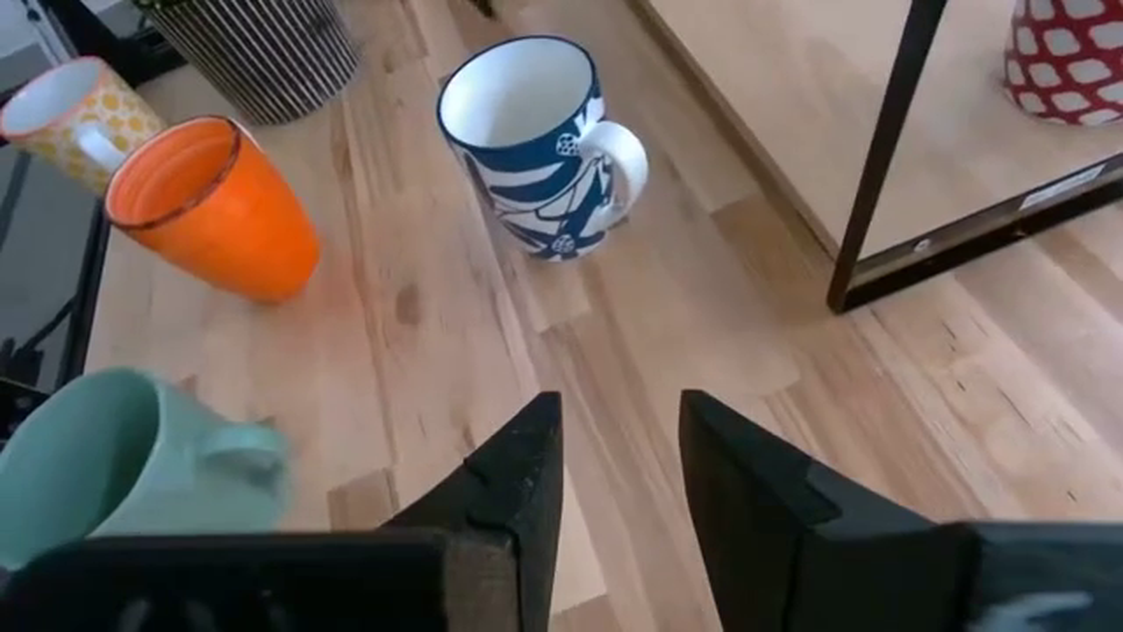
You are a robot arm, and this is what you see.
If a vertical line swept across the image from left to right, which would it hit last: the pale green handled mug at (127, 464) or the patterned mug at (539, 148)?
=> The patterned mug
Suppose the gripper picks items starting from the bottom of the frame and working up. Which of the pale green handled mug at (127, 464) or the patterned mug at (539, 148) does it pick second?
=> The patterned mug
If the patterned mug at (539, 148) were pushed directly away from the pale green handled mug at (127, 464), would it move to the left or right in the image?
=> Right
